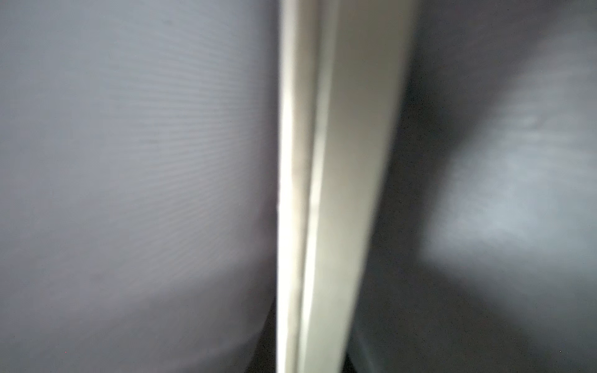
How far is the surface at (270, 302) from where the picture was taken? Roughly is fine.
14 cm
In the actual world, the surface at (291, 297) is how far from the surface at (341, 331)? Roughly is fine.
2 cm
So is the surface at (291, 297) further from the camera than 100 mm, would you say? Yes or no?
no
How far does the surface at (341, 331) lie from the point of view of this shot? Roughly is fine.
7 cm
